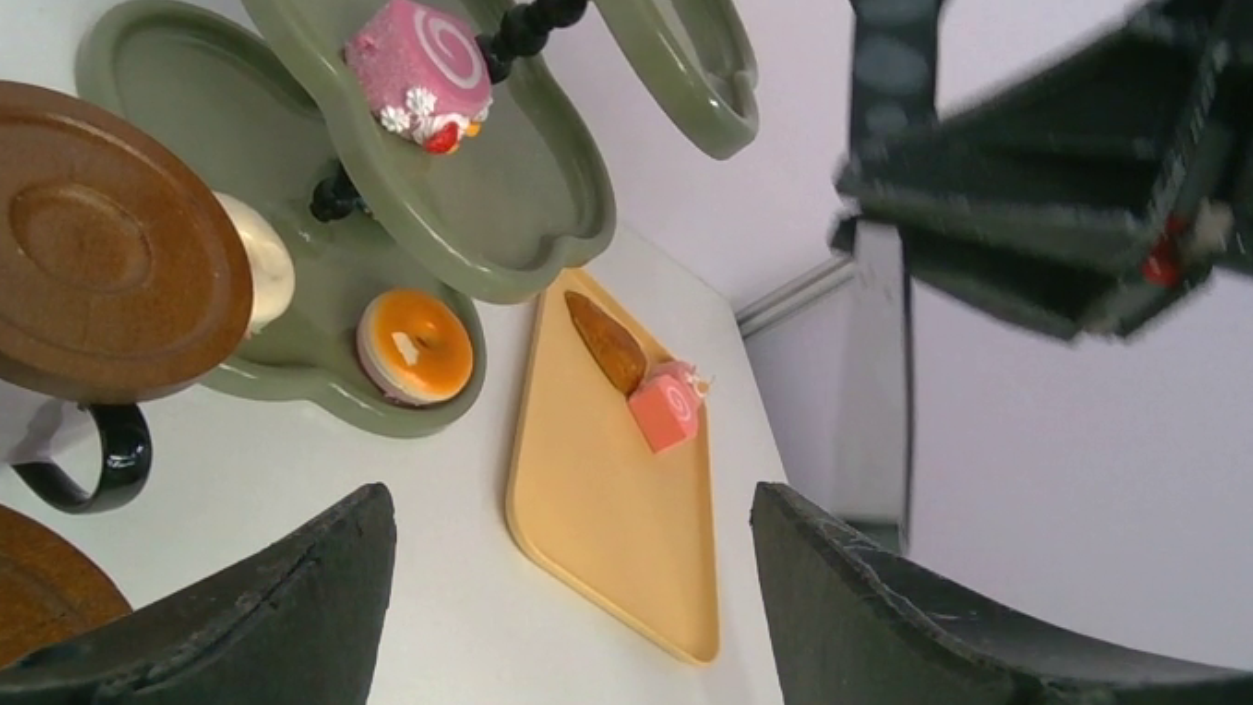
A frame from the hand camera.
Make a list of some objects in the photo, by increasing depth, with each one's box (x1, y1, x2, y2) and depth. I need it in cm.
- cream round toy pastry: [216, 192, 295, 338], 38.9 cm
- cream round toy pastry: [356, 290, 474, 406], 44.1 cm
- wooden cutting board: [507, 269, 720, 664], 58.9 cm
- pink toy cake: [627, 362, 707, 454], 66.3 cm

